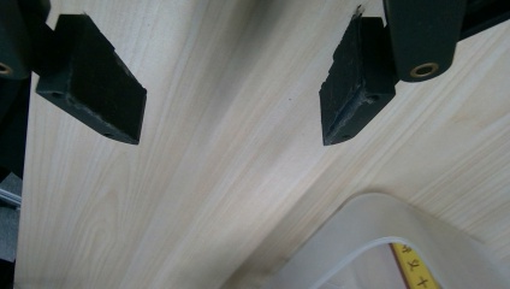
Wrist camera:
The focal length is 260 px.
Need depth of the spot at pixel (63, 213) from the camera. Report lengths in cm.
22.9

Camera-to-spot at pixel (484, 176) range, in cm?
17.5

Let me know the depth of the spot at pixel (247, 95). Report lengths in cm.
16.1

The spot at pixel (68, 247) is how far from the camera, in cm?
25.2

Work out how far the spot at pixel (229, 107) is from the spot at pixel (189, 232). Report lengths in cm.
12.5

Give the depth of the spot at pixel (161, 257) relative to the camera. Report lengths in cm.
24.8

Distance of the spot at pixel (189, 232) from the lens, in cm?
22.8

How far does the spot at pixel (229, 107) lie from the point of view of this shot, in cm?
16.6

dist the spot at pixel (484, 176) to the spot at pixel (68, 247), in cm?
35.4

